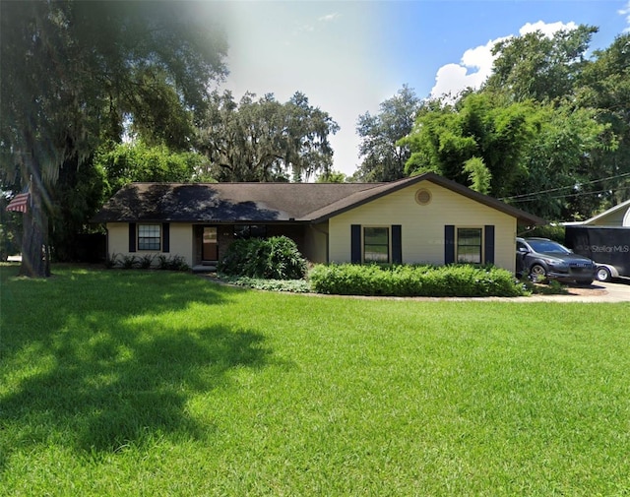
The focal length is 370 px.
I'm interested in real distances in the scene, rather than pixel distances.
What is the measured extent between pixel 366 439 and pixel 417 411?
72 cm

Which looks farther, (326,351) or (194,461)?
(326,351)

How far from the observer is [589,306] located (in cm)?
902

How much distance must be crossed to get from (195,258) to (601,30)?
37403mm

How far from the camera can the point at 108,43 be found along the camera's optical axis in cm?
1231

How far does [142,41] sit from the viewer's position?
43.8 feet

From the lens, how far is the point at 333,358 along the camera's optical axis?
4914 mm

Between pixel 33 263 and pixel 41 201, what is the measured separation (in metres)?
2.20

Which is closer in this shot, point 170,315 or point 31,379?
point 31,379

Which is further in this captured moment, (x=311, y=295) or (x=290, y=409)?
(x=311, y=295)

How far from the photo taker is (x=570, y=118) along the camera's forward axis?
23.7 metres

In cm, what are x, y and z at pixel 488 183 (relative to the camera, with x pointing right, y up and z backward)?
(813, 304, -1734)

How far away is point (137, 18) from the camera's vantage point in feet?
41.1

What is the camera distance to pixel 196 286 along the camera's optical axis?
1070 centimetres

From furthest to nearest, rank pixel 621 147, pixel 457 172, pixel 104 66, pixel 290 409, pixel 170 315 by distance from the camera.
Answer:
pixel 621 147 > pixel 457 172 > pixel 104 66 > pixel 170 315 > pixel 290 409

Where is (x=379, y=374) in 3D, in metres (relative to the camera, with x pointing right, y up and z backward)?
(0.77, -1.50, -4.40)

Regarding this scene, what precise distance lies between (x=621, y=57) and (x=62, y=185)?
39.3 m

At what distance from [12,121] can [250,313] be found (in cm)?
1029

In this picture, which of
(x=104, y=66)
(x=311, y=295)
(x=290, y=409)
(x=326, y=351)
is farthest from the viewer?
(x=104, y=66)

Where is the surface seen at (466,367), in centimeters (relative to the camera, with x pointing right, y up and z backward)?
(191, -151, -469)

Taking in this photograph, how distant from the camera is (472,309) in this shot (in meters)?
8.61

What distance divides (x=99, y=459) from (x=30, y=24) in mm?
13556

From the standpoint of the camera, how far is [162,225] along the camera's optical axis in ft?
53.0
